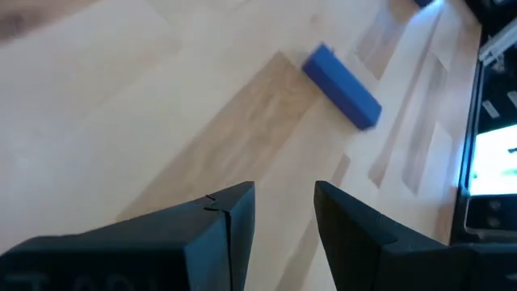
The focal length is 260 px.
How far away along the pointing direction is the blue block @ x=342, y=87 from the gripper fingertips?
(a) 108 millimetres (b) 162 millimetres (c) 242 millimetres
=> a
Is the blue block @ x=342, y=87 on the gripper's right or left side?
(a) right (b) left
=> a
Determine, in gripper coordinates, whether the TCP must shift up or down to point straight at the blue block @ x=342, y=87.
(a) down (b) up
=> b
